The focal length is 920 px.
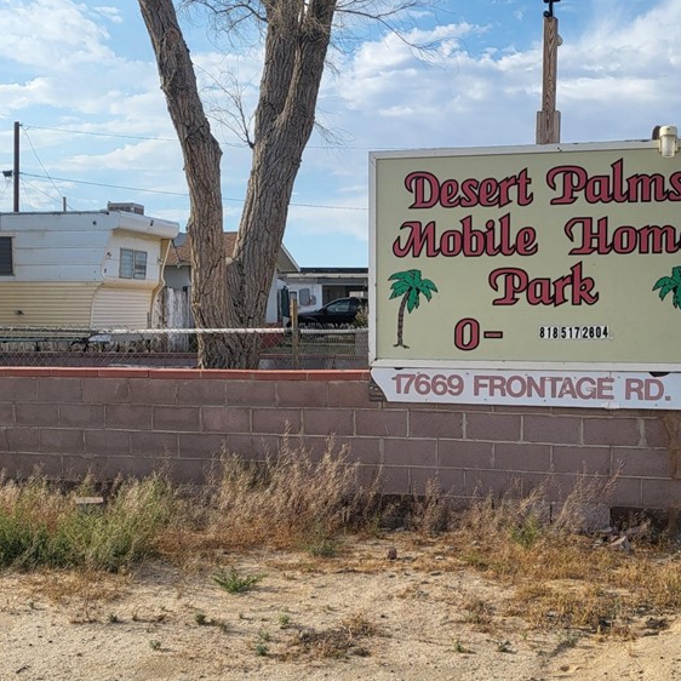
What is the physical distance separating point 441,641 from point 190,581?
180cm

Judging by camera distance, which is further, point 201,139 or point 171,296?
point 171,296

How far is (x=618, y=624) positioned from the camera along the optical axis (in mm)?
4824

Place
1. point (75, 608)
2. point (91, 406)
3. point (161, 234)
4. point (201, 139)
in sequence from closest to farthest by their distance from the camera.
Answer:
1. point (75, 608)
2. point (91, 406)
3. point (201, 139)
4. point (161, 234)

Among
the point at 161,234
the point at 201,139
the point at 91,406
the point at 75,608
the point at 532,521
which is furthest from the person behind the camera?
the point at 161,234

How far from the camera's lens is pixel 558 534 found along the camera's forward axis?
639 centimetres

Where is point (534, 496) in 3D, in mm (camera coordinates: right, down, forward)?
(1435, 1149, 6703)

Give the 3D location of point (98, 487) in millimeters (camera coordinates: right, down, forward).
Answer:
(-2060, 1264, 8048)

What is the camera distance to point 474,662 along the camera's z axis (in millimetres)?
4392

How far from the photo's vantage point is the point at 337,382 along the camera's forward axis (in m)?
7.30

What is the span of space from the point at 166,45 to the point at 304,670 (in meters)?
8.24

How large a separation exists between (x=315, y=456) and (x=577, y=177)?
2.95m

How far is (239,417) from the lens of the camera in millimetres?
7637

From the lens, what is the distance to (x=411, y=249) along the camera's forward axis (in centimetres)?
715

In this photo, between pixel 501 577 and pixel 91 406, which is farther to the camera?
pixel 91 406

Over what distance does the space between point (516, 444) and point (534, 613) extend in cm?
202

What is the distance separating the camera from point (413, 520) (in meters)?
7.00

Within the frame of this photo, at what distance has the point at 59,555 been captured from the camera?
241 inches

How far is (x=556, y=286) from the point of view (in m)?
6.76

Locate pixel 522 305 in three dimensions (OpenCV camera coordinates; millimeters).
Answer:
(1364, -258, 6834)

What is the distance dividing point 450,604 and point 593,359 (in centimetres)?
232

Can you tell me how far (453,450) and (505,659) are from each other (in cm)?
271
